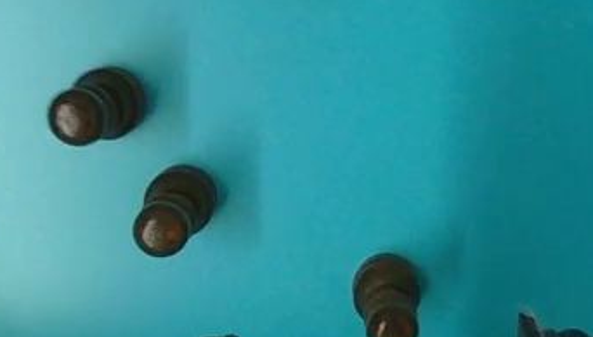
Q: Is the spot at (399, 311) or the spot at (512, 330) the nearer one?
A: Closer: the spot at (399, 311)
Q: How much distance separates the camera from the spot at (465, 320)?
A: Depth: 177 mm.
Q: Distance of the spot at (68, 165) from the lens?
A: Around 173 mm.
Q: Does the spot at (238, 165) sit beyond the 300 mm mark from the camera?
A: no
